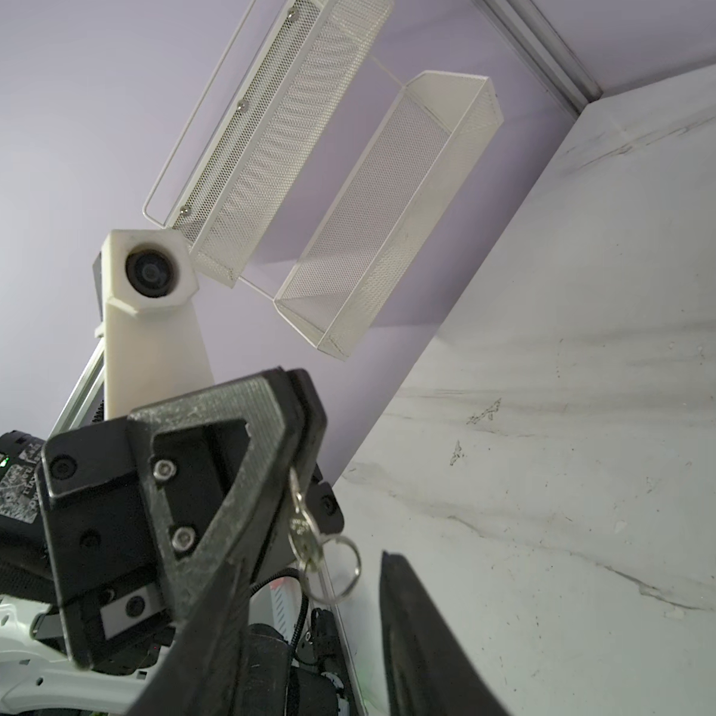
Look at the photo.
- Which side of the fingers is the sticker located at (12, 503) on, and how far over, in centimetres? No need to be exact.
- Left 14 centimetres
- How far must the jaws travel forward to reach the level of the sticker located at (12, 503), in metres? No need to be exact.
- 0.07 metres
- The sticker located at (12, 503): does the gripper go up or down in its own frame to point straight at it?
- Down
